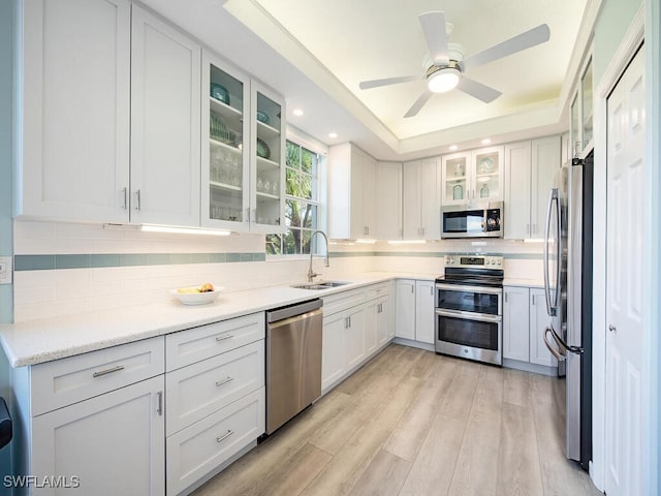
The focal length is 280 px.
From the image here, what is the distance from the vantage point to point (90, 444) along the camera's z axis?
110 cm

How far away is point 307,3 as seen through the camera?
1.91 m

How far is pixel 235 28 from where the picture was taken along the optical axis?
1.67 meters

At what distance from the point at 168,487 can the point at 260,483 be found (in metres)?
0.48

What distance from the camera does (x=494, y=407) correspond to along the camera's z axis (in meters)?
2.36

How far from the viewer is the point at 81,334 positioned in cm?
118

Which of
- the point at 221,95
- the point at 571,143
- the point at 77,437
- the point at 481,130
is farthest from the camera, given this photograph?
the point at 481,130

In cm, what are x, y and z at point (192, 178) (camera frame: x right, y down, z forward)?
(-86, -43, 176)

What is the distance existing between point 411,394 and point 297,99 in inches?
111

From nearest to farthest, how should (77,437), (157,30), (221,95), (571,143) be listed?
(77,437)
(157,30)
(221,95)
(571,143)

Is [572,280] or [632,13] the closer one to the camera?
[632,13]

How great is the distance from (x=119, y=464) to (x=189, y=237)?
1.33 metres

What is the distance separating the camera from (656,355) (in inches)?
37.1

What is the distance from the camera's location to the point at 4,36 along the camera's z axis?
134 centimetres

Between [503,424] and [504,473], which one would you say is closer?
[504,473]

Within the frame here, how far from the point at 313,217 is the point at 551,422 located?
288 cm

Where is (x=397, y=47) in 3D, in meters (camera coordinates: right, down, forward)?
(0.55, -1.65, 2.32)

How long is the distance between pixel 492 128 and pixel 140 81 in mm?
3309

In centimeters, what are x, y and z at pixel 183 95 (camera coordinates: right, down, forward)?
(-89, -92, 171)

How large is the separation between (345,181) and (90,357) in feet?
9.57

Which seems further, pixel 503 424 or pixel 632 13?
pixel 503 424

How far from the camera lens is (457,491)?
1546 mm

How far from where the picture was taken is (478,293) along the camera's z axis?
3262mm
